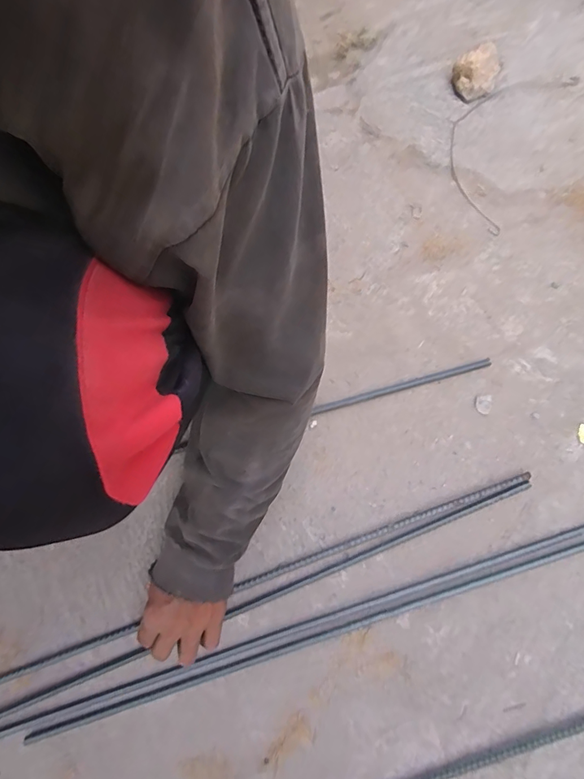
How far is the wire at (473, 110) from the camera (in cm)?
62.8
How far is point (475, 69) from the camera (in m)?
0.603
